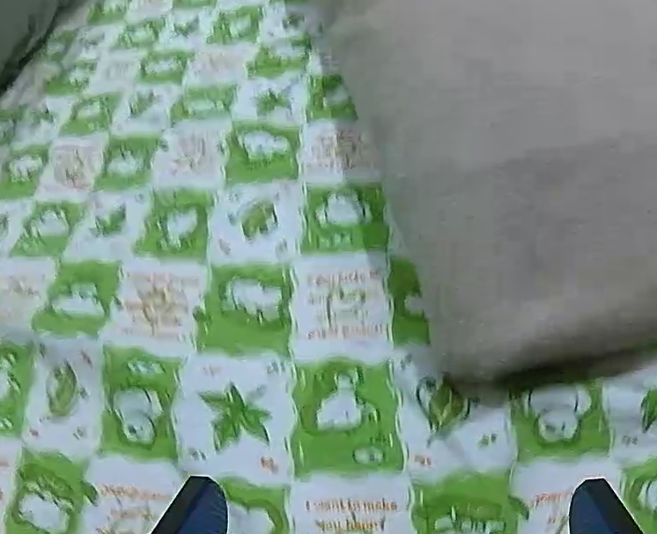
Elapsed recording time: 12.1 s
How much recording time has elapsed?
The elapsed recording time is 12.1 seconds.
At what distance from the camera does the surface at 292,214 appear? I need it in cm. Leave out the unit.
25.2
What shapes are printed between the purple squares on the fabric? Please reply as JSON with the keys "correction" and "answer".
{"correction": "The coloured squares are green, not purple.", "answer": "They alternate with white squares that have leaf designs or lettering on them."}
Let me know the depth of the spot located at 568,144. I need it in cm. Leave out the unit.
19.2
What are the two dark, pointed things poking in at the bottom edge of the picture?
The gripper's fingertips
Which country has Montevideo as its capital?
Uruguay
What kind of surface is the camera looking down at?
It is looking at a surface covered with printed, checked fabric, like a bed sheet.
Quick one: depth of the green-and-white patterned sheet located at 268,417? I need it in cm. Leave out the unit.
19.1
